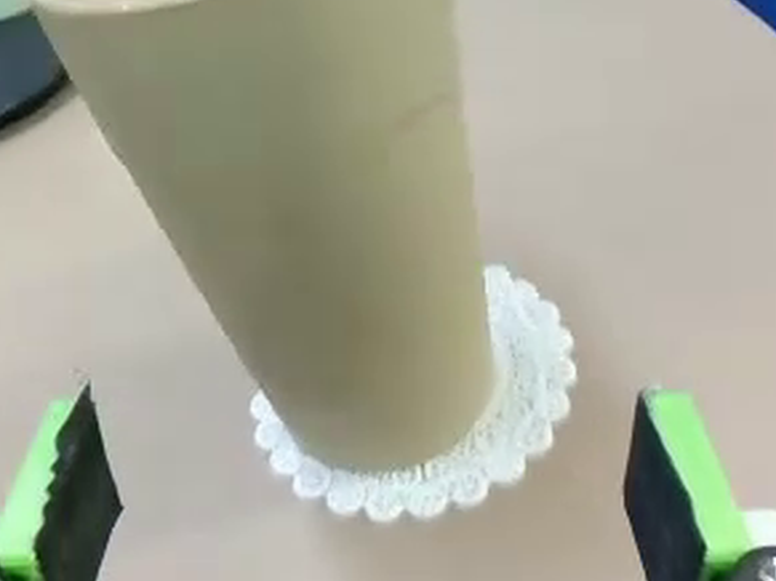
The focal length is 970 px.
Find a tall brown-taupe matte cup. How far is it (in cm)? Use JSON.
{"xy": [281, 177], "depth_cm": 18.0}
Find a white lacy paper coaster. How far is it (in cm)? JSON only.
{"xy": [521, 403], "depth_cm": 26.4}
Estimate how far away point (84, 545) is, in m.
0.121
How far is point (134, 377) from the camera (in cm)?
31.1
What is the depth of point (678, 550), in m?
0.105
